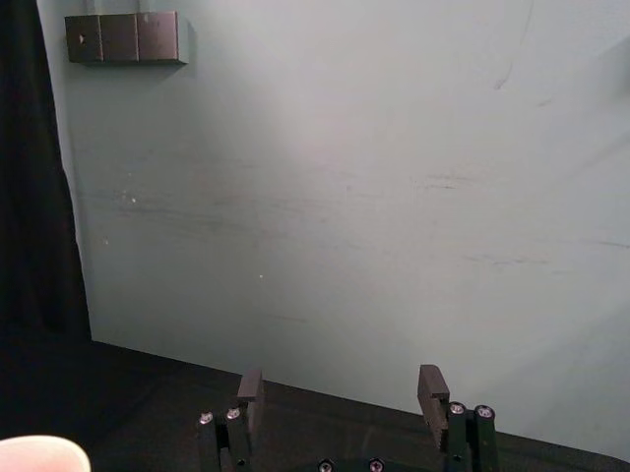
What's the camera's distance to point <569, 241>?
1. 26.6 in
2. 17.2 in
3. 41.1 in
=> 1.
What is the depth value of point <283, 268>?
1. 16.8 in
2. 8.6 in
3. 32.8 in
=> 3.
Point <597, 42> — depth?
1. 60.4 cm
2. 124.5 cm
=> 1.
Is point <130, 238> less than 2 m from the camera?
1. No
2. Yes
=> 2.
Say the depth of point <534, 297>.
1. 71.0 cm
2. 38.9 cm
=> 1.
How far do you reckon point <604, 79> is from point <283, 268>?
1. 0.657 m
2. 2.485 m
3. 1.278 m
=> 1.
